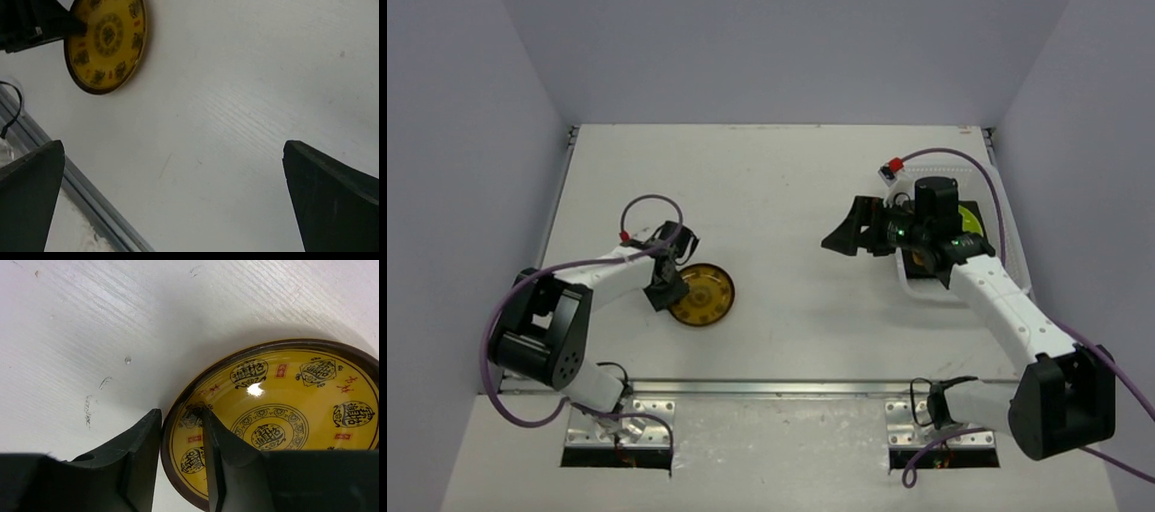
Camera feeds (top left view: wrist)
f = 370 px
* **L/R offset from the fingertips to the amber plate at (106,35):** 8 cm left
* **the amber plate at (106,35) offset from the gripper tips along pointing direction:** 28 cm
